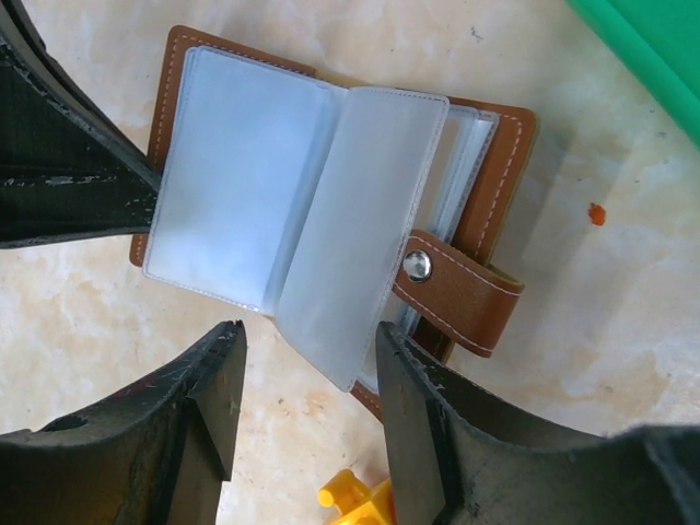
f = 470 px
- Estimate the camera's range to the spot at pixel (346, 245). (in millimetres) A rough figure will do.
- About 156 mm from the camera.
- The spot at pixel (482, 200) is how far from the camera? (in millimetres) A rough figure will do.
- Estimated at 134 mm.
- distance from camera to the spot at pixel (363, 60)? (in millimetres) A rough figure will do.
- The spot at pixel (363, 60) sits about 186 mm away.
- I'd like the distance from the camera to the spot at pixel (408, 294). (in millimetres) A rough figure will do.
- 136 mm, roughly.
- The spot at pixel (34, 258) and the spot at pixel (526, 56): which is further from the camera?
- The spot at pixel (34, 258) is further away.
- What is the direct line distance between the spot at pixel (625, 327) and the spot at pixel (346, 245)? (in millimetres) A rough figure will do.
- Around 90 mm, point to point.
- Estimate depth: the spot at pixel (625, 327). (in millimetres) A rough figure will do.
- Roughly 150 mm.
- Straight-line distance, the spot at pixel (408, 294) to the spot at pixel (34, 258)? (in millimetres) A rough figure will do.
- That's roughly 261 mm.
